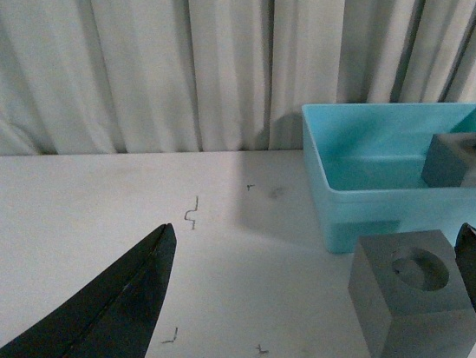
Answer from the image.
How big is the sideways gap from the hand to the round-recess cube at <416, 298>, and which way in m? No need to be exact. Right 0.10 m.
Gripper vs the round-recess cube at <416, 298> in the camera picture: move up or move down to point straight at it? Down.
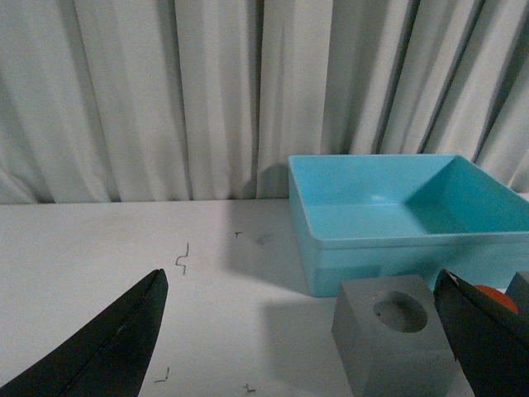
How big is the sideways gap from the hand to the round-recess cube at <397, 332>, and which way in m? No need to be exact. Right 0.11 m.
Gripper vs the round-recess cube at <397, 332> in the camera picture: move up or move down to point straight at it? Down.
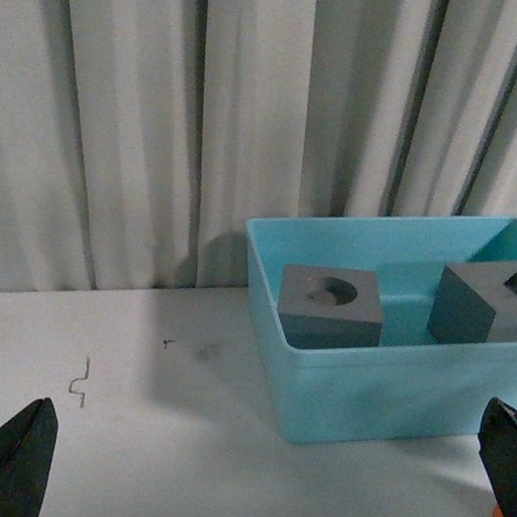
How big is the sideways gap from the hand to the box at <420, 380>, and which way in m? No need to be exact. Right 0.15 m.
